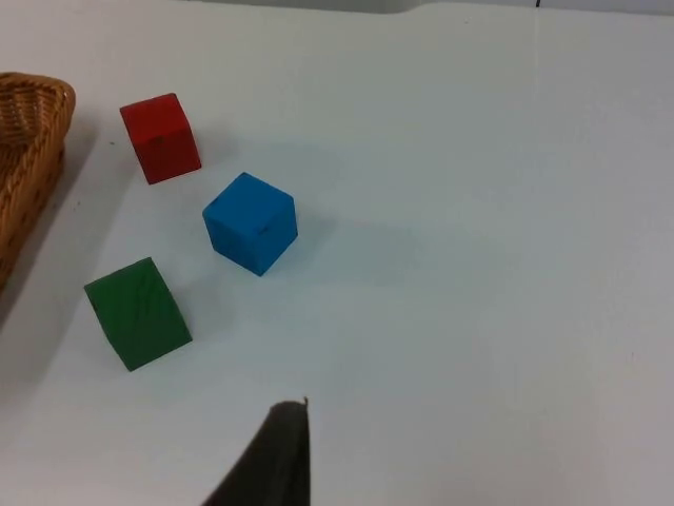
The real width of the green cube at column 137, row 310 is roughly 4.9 centimetres.
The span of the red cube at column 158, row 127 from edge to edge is 4.8 centimetres.
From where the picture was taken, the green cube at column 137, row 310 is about 43.1 centimetres away.
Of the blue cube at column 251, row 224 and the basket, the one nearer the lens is the blue cube.
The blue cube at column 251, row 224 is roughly 6.5 centimetres across.
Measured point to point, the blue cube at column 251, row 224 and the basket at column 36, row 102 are 24.3 centimetres apart.
